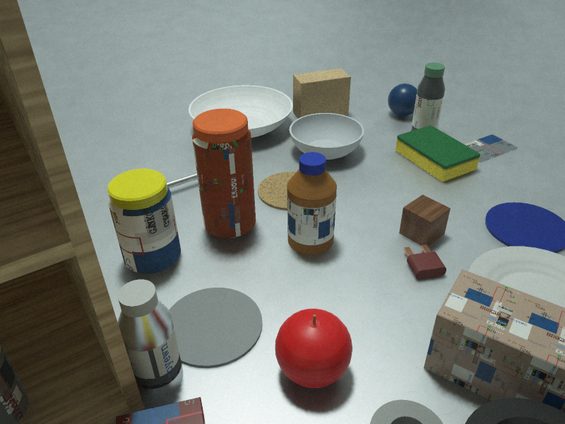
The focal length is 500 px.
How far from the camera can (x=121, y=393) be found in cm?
44.8

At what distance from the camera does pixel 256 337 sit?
0.507m

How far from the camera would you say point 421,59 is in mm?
1141

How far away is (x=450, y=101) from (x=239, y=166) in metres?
0.553

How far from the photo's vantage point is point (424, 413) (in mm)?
421

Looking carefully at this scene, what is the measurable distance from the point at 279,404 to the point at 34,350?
0.243 meters

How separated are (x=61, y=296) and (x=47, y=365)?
91 millimetres

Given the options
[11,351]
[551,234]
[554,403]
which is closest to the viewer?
[554,403]

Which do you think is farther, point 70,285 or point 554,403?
point 70,285

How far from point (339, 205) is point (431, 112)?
0.824 feet

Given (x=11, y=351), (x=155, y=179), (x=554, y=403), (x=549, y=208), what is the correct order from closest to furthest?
(x=554, y=403)
(x=11, y=351)
(x=155, y=179)
(x=549, y=208)

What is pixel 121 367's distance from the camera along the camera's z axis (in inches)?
16.10

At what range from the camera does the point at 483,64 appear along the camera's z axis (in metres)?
1.107

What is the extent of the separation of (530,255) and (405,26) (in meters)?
0.926

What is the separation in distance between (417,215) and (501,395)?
0.230 meters

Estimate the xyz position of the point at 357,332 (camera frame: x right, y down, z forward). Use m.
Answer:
(0.076, 0.123, 0.515)

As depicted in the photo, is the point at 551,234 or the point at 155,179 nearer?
the point at 155,179

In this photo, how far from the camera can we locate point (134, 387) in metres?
0.430

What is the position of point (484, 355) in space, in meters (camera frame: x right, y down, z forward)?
(0.171, 0.121, 0.426)

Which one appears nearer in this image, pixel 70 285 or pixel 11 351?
pixel 11 351

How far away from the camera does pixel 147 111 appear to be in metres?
0.943

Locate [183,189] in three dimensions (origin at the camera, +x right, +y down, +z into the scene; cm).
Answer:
(-14.3, -3.3, 73.1)

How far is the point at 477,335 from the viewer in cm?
42.0
